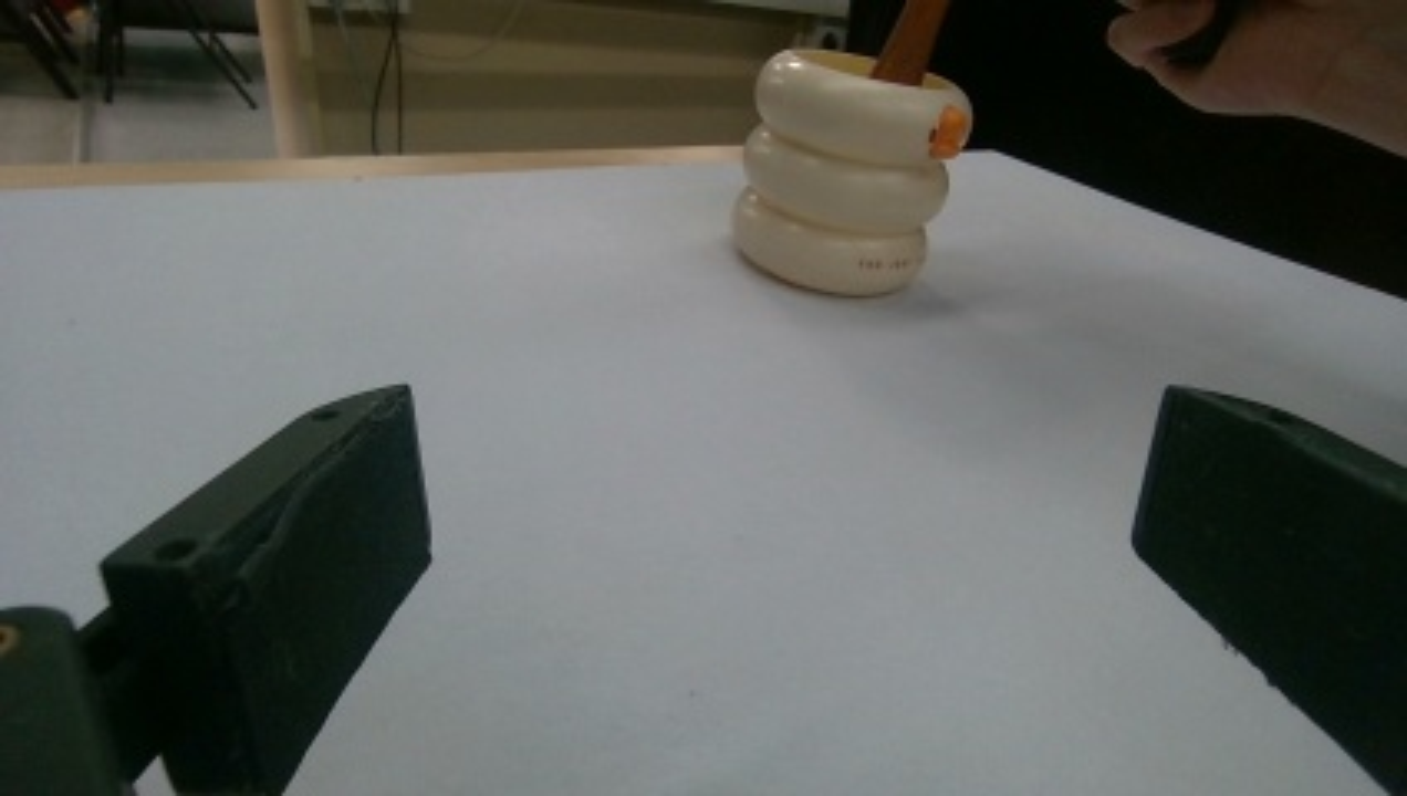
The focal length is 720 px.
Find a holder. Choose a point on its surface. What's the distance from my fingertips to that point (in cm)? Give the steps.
Where the fingertips would meet: pixel (768, 411), depth ≈ 11.2 cm
Holder: pixel (854, 174), depth ≈ 32.3 cm
Forward = object depth - fingertip depth = 32.3 - 11.2 = 21.1 cm
Right of the fingertips ≈ 5.8 cm
Down from the fingertips ≈ -10.3 cm
Distance = √(forward² + right² + down²) = √(21.1² + 5.8² + (-10.3)²) = 24.2 cm
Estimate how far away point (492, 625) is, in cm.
17.3
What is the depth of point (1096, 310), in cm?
40.6
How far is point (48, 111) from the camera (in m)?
2.35
